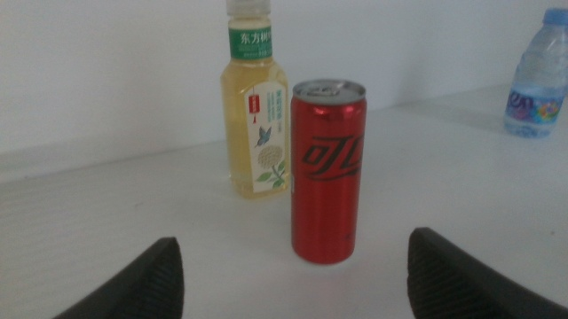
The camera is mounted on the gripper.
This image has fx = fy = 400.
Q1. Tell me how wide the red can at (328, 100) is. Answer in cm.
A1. 5.0

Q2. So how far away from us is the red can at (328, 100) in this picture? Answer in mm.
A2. 273

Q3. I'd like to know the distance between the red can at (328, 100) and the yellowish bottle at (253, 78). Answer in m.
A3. 0.120

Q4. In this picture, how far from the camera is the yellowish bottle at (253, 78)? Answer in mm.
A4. 372

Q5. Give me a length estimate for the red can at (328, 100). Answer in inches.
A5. 5.9

